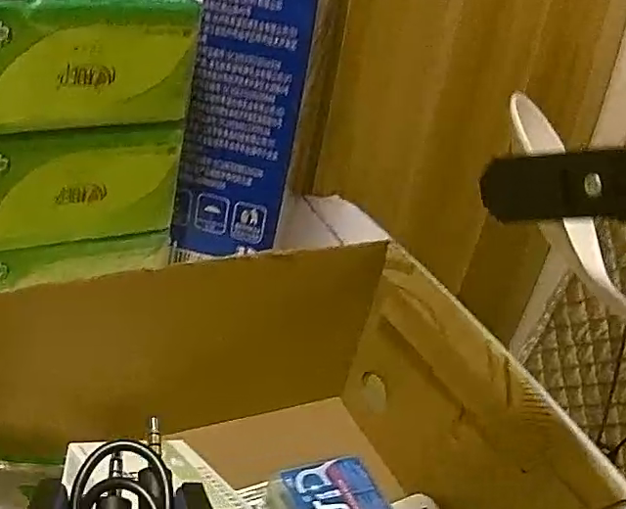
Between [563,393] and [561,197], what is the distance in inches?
35.79

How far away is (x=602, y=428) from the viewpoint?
967 mm

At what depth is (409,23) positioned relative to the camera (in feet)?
2.368

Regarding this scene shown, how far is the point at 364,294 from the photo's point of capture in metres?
0.464

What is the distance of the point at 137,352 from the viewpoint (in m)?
0.397

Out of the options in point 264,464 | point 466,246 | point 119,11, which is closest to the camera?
point 119,11

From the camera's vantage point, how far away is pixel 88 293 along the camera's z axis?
36.0 centimetres

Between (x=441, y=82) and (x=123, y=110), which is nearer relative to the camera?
(x=123, y=110)

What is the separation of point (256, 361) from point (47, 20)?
0.783 feet

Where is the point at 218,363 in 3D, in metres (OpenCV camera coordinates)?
(-0.056, 0.065, 0.434)

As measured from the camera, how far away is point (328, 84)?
69.2 centimetres

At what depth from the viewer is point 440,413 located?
422mm

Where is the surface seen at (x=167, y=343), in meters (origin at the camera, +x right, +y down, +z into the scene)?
(-0.082, 0.050, 0.405)

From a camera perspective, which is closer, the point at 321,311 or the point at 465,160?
the point at 321,311

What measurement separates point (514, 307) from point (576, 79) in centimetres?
38.5

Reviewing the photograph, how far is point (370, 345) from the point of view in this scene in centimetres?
47.8

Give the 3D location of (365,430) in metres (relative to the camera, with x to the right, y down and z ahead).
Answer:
(0.038, 0.118, 0.488)

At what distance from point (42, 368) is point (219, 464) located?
0.443ft

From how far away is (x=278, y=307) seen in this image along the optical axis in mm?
434

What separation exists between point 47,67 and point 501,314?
0.928 meters

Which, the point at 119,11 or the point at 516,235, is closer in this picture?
the point at 119,11

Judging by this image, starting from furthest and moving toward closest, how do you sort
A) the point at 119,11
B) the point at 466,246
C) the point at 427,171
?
the point at 466,246
the point at 427,171
the point at 119,11

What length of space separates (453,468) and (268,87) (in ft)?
0.867
